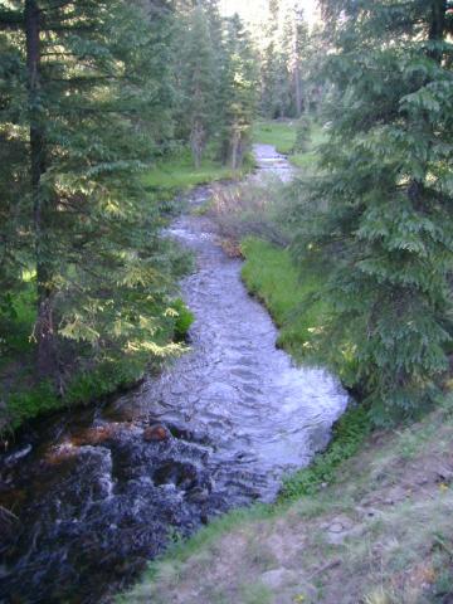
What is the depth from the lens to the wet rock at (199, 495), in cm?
939.8
